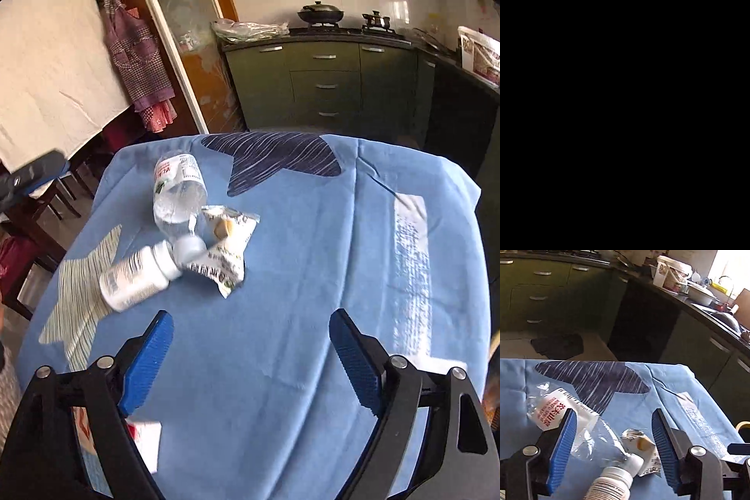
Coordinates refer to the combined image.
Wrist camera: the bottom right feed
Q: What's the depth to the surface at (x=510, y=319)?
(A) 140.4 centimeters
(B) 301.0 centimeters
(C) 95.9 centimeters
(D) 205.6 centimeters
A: A
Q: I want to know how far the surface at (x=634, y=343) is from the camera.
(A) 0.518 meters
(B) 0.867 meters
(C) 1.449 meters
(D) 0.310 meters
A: C
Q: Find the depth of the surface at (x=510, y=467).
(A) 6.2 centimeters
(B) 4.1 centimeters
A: A
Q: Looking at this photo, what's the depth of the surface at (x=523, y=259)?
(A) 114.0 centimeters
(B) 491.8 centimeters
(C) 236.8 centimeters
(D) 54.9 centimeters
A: A
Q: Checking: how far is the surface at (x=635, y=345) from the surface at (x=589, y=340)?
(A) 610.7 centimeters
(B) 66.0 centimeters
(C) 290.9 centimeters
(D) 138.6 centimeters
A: B
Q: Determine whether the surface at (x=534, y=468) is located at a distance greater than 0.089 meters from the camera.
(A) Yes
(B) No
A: B
